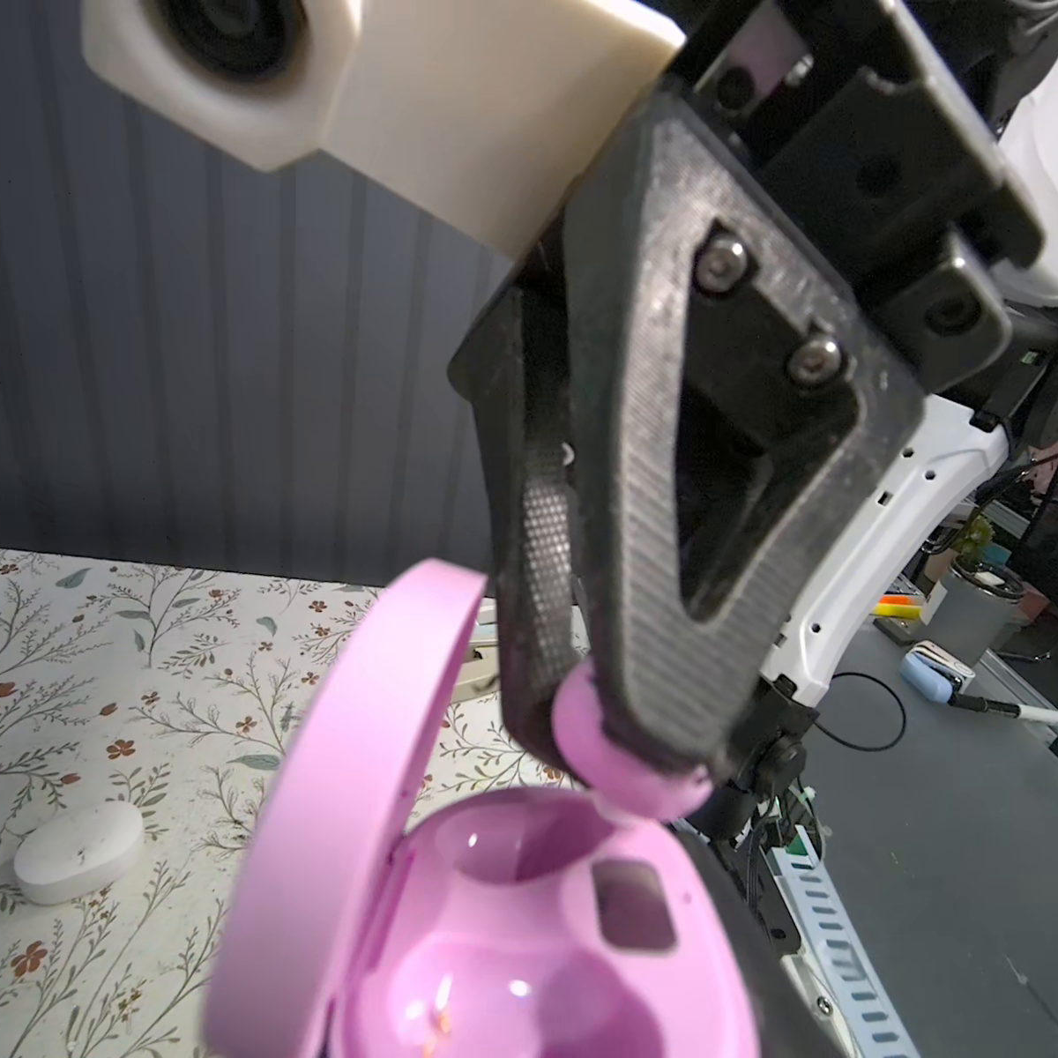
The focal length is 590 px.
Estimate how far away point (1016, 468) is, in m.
0.307
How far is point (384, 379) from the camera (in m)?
0.583
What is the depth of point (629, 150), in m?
0.073
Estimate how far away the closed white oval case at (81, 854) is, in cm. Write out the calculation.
Real size ~ 4.6 cm
Edges: (62, 815), (99, 890)
Size in the image = sqrt((99 - 62)**2 + (890 - 815)**2) = 84 px
Distance from the camera = focal length * real size / size in the image = 590 * 4.6 / 84 = 32.3 cm
